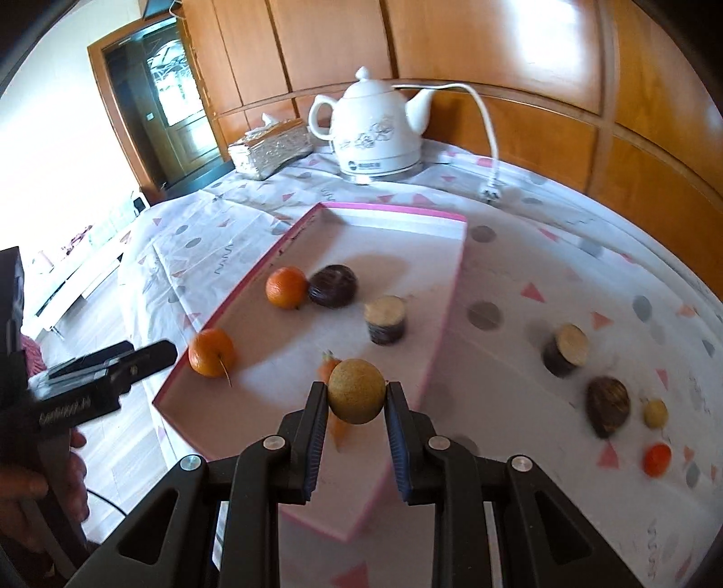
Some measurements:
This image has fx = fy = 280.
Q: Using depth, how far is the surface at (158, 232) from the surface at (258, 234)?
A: Estimated: 33.7 cm.
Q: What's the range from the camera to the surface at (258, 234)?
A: It's 36.7 cm away.
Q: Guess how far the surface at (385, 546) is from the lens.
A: Its depth is about 12.3 cm.
